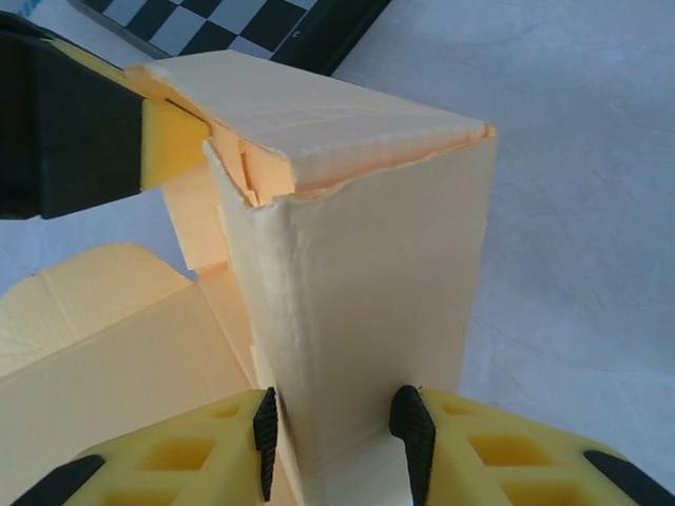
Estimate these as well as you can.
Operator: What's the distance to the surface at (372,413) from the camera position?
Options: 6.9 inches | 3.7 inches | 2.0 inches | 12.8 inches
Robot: 3.7 inches
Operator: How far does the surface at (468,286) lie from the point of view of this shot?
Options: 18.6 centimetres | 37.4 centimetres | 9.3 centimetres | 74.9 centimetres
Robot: 9.3 centimetres
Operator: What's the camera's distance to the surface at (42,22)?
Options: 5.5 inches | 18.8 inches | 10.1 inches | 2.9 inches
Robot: 18.8 inches
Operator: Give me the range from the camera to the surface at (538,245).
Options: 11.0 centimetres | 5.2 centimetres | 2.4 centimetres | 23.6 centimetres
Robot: 23.6 centimetres
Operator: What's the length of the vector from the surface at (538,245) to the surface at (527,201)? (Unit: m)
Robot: 0.027 metres
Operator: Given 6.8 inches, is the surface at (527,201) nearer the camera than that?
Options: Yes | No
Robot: No
